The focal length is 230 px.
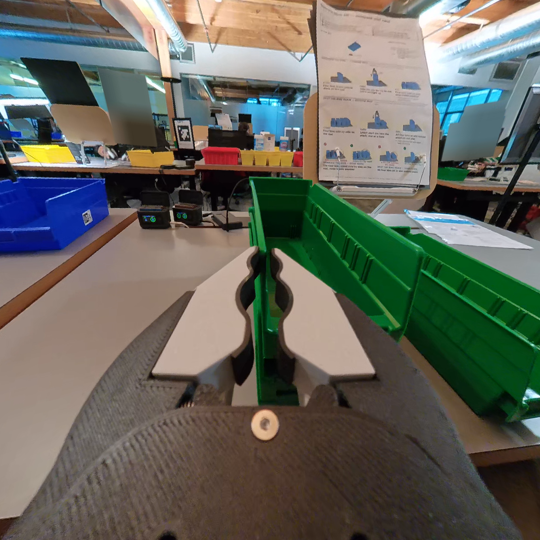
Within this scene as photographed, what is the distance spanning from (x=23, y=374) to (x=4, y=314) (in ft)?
0.479

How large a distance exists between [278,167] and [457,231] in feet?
4.305

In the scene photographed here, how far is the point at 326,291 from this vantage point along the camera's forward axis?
9.5 centimetres

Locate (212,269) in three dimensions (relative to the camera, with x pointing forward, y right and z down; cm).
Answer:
(45.5, -11.5, -0.1)

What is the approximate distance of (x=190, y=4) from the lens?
4.624m

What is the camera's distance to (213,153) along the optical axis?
1.709m

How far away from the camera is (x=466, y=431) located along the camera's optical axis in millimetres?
218

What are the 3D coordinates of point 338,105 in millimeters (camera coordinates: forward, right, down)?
(523, 157, -379)

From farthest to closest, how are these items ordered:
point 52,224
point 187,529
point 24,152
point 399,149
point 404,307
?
point 24,152
point 399,149
point 52,224
point 404,307
point 187,529

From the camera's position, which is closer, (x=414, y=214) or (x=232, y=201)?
(x=414, y=214)

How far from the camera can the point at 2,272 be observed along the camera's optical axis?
395mm

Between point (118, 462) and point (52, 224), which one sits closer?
point (118, 462)

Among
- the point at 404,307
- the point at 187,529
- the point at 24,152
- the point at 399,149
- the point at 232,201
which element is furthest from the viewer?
the point at 232,201

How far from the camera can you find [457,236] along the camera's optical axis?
2.288 feet

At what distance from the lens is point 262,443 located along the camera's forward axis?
0.048 meters

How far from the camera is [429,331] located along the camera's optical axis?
10.95 inches

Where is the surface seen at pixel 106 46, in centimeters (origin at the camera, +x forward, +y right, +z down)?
(493.3, -354.3, -485.6)

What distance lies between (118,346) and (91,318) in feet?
0.261

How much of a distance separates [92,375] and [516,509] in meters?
0.514

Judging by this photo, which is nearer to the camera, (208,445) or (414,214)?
(208,445)

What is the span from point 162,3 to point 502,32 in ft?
19.861

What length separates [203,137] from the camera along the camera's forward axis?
11.685 feet

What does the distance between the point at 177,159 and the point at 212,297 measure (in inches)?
120.11
